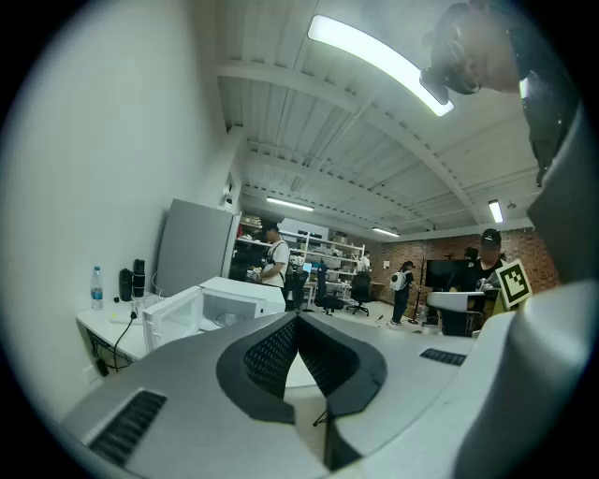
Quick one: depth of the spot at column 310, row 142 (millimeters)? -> Depth: 1876 mm.
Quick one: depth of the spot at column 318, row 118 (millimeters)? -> Depth: 1424 mm.
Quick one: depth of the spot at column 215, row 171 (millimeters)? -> Depth: 1510 mm.
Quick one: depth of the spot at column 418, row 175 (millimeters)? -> Depth: 1873 mm.
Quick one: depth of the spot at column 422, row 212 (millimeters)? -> Depth: 3044 mm.
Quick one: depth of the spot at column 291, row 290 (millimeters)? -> Depth: 2241 mm.
